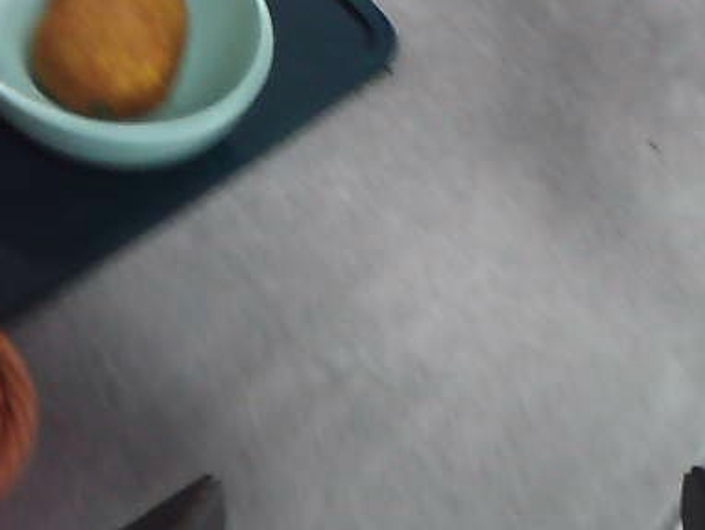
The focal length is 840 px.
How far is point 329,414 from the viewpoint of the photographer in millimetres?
353

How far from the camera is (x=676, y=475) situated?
15.20 inches

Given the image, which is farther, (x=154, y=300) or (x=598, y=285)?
(x=598, y=285)

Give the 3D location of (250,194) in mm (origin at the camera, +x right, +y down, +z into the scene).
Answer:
(-46, -32, 392)

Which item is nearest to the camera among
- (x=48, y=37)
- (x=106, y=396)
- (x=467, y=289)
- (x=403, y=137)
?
(x=106, y=396)

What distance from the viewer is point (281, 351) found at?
0.360 metres

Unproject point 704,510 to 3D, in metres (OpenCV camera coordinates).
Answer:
(0.046, 0.033, 0.106)

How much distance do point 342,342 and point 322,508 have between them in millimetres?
73

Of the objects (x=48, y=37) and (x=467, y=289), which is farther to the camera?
(x=467, y=289)

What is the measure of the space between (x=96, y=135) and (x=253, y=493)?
14.6 centimetres

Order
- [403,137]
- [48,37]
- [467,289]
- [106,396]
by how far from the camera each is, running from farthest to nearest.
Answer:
[403,137], [467,289], [48,37], [106,396]

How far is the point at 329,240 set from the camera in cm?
39.2

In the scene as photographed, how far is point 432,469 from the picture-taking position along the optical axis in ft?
1.162

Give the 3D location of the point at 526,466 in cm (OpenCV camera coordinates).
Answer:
(7.8, 9.0, 36.7)

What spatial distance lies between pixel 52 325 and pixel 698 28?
0.445 metres

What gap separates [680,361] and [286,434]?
0.691 ft

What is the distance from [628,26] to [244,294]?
0.321 metres

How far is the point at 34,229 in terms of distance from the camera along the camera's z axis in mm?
354

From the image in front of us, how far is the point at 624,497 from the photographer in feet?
1.225

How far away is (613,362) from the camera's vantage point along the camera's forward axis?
1.332 feet

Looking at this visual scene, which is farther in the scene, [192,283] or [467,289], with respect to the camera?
[467,289]

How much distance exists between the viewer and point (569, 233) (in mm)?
436

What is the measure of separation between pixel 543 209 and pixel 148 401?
0.223 meters
